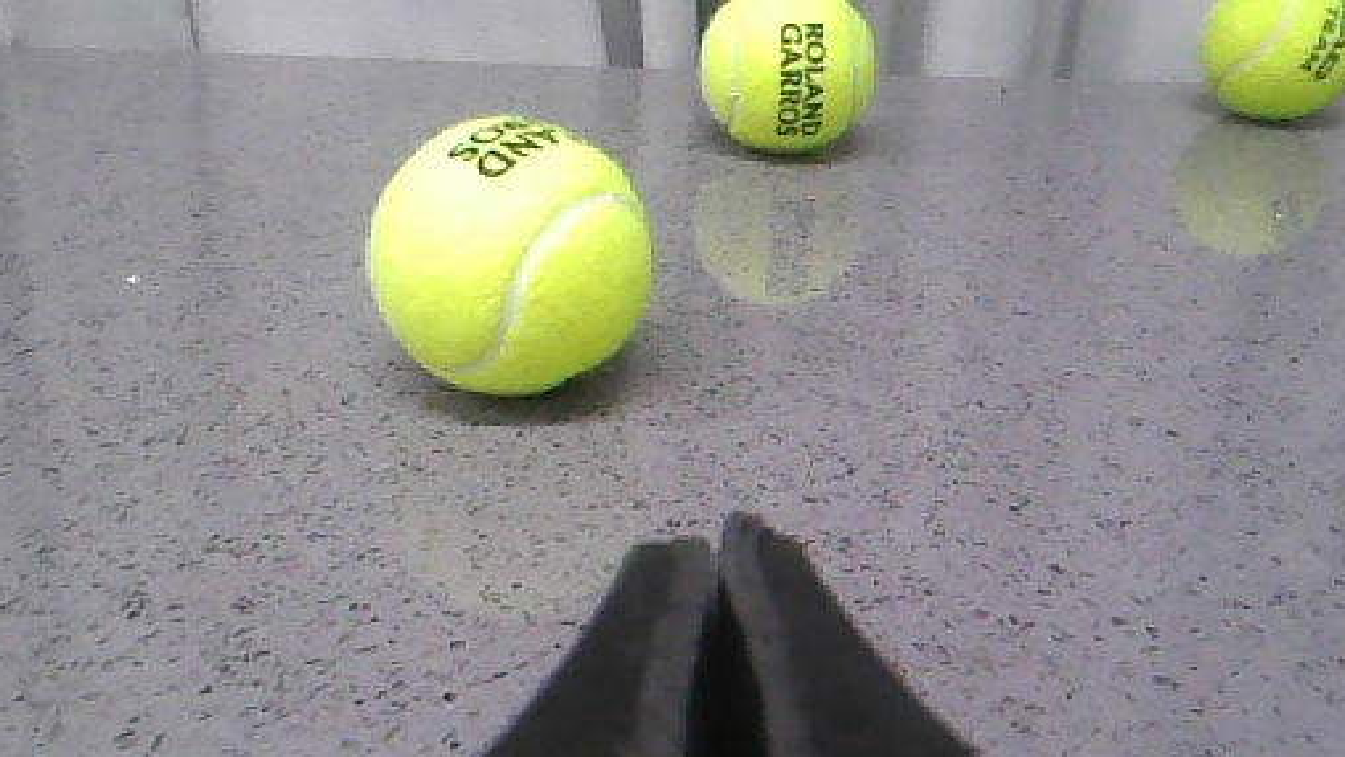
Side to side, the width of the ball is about 6.7 centimetres.
